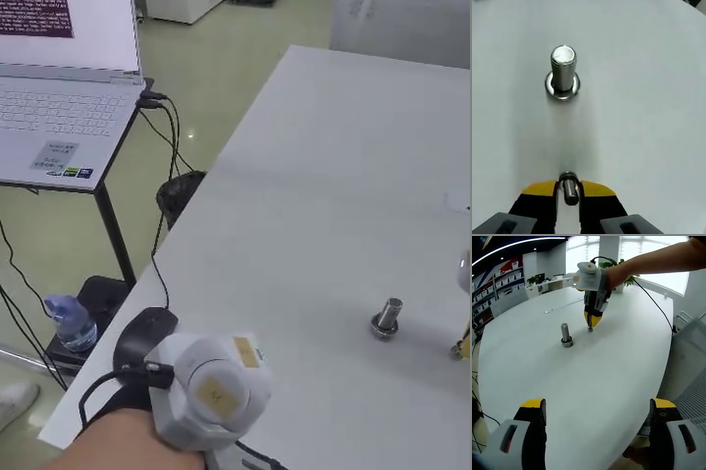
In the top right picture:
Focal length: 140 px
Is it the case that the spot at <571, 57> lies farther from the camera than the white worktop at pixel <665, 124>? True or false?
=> False.
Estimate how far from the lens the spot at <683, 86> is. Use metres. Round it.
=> The camera is 0.19 metres from the spot at <683, 86>.
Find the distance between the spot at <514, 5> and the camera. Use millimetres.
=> The spot at <514, 5> sits about 169 millimetres away.
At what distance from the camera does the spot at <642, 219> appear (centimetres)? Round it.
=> The camera is 6 centimetres from the spot at <642, 219>.
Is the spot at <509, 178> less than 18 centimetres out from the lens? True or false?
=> True.
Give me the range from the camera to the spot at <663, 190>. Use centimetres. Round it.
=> I'd say 16 centimetres.
